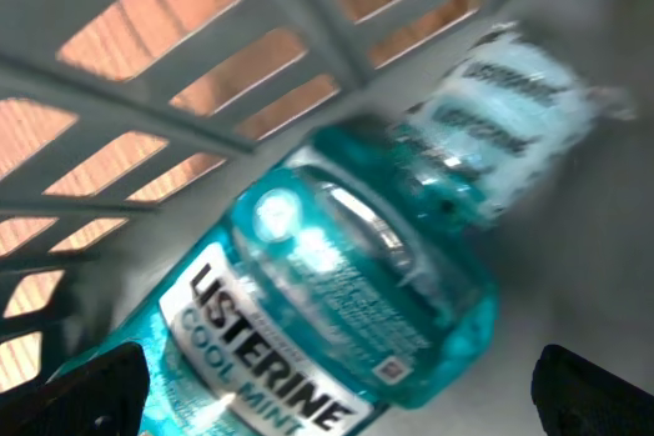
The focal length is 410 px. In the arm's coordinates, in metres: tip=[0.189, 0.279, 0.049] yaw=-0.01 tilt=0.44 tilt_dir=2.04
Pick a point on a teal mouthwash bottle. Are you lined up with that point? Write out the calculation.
Teal mouthwash bottle: at (313, 322)
Going straight down, the gripper lands at: (333, 368)
Error right in the image ≈ -0.005 m
Error up in the image ≈ 0.011 m
Image right, in the arm's axes = (cos(yaw), sin(yaw)) = (cos(-0.01), sin(-0.01)) = (1.000, -0.010)
Image up, in the arm's axes = (-sin(yaw), cos(yaw)) = (0.010, 1.000)
Move = error right × image right + error up × image up = -0.005 × (1.000, -0.010) + 0.011 × (0.010, 1.000) = (-0.005, 0.011) m
New position = tip + move = (0.189, 0.279) + (-0.005, 0.011) = (0.184, 0.290) m
Length of the move = √((-0.005)² + 0.011²) = 0.012 m
Lined up (within 0.02 m)? 0.012 < 0.02, so yes
